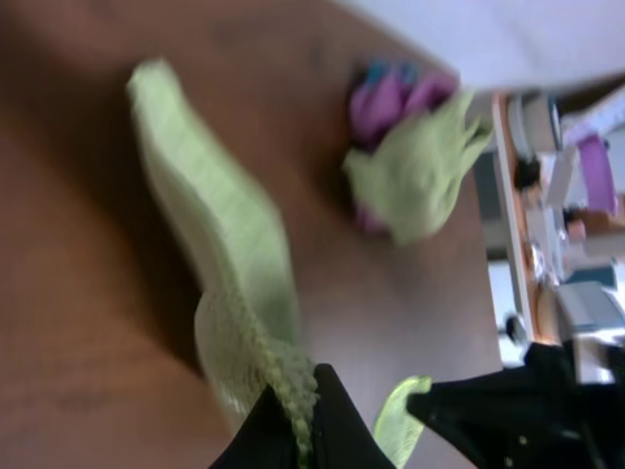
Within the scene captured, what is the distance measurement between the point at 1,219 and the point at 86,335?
0.247 ft

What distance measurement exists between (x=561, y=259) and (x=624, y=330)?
1339 millimetres

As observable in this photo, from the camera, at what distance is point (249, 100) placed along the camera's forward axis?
0.36m

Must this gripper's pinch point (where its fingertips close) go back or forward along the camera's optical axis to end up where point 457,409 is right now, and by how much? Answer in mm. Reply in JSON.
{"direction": "forward", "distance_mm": 156}

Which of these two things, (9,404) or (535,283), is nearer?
(9,404)

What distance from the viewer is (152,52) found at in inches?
11.40

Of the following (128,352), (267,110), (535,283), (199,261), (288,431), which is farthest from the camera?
(535,283)

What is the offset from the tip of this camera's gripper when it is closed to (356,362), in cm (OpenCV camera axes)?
(5.0, 10.4, 36.1)

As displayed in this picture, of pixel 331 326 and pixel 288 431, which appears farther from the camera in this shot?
pixel 331 326

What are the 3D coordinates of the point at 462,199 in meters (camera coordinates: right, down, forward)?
(0.292, -0.067, 0.831)

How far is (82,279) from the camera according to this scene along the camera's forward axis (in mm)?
235

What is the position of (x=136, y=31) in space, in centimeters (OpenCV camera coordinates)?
(-11.9, -13.7, 28.1)

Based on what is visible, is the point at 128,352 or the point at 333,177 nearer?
the point at 128,352

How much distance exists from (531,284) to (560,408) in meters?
1.07

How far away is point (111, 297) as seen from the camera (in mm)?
247

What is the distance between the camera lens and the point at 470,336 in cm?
77.4

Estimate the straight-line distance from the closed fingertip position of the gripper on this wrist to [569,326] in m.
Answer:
0.18

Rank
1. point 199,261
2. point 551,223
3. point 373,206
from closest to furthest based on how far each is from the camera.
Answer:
point 199,261
point 373,206
point 551,223

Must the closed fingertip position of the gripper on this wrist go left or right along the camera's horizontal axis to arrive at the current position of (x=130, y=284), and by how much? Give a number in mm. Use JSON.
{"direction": "left", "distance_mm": 109}

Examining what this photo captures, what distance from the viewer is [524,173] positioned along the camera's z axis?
1284mm

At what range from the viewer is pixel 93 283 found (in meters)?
0.24

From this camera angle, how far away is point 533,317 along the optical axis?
118.5 cm

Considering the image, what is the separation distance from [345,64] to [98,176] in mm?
356

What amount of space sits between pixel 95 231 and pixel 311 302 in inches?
8.42

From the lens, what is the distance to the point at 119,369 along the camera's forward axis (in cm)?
24.6

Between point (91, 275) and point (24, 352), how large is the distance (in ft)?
0.17

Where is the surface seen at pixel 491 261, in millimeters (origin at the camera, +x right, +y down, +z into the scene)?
(507, 76, 1210)
